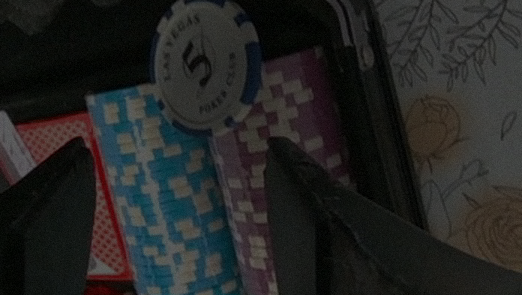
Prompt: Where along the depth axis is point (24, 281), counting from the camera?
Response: around 83 millimetres

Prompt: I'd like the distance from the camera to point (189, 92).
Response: around 177 millimetres

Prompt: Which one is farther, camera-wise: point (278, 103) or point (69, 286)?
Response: point (278, 103)

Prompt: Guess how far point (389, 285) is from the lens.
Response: around 69 millimetres

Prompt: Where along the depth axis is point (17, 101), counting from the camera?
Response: around 222 millimetres

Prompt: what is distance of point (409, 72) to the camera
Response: around 202 millimetres

